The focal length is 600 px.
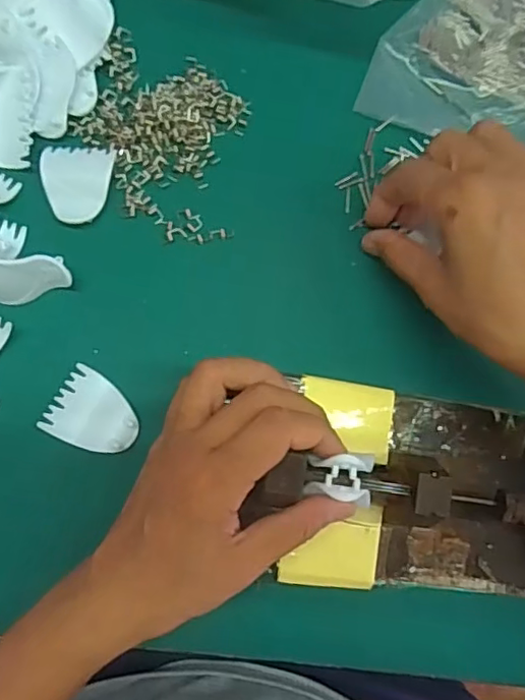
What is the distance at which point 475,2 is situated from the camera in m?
0.368

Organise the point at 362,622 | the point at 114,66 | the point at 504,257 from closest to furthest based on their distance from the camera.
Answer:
the point at 504,257, the point at 362,622, the point at 114,66

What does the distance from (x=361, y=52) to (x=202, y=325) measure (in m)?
0.190

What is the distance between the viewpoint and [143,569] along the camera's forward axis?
256 mm

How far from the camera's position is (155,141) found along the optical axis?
340 millimetres

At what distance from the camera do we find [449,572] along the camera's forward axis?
318 millimetres

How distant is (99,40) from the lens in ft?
1.110

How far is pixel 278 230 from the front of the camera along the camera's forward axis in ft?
1.128

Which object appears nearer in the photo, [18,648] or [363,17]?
[18,648]

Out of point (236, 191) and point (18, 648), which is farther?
point (236, 191)

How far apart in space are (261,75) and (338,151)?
63 mm

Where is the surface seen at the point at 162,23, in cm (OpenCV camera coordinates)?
(-5.9, -19.0, 35.3)

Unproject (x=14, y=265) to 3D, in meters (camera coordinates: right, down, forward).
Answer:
(-0.124, -0.042, 0.299)

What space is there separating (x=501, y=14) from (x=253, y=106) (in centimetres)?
16.2

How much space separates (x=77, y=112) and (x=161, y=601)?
260 millimetres

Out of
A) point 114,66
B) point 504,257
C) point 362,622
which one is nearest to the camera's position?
point 504,257

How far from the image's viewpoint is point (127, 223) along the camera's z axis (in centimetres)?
33.5

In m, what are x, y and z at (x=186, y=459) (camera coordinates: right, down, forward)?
(-0.034, 0.049, 0.265)

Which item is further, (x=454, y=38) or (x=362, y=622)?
(x=454, y=38)

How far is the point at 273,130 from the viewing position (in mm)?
351

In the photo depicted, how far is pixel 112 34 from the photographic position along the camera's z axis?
345mm

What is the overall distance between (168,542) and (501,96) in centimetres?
31.7

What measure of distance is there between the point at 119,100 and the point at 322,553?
0.275 metres
